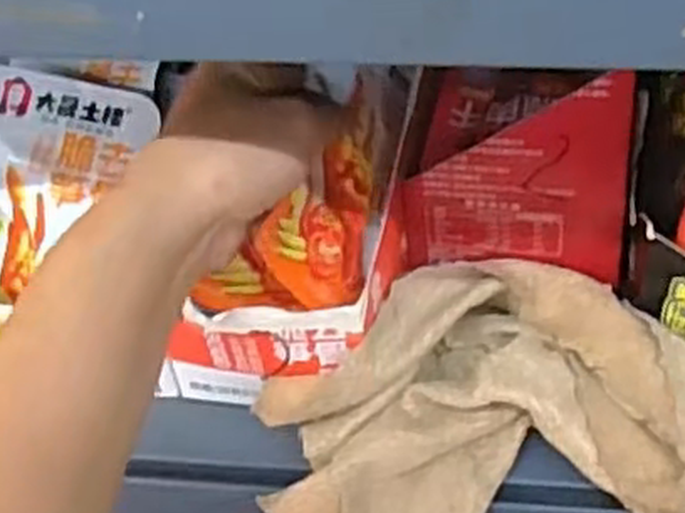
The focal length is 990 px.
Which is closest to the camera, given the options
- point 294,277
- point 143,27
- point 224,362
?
point 143,27

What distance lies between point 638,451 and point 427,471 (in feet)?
0.296

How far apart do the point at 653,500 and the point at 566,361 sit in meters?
0.065

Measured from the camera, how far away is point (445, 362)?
456mm

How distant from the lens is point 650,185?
1.343 feet

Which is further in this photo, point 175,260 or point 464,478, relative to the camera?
point 464,478

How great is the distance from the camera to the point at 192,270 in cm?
36.2

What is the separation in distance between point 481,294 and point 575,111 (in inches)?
3.72

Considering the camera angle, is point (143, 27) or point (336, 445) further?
point (336, 445)

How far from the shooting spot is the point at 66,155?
0.436m

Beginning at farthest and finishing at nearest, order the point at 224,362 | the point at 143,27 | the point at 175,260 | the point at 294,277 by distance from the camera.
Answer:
the point at 224,362, the point at 294,277, the point at 175,260, the point at 143,27

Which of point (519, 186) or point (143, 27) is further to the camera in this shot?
point (519, 186)

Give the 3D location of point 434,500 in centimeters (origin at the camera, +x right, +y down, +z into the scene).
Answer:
(3.9, 10.3, 42.5)

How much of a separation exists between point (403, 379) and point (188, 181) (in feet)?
0.462

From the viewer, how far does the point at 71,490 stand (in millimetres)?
305

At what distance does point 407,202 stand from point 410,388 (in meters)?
0.085

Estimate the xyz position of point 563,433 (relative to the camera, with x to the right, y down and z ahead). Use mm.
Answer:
(92, 73, 408)

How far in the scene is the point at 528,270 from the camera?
446 mm

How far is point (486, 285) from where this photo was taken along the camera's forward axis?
438 millimetres

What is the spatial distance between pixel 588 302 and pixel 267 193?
0.161 m

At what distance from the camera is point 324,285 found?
16.45 inches

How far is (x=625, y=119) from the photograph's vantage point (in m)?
0.391

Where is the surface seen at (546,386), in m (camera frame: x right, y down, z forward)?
(0.085, 0.054, 0.409)
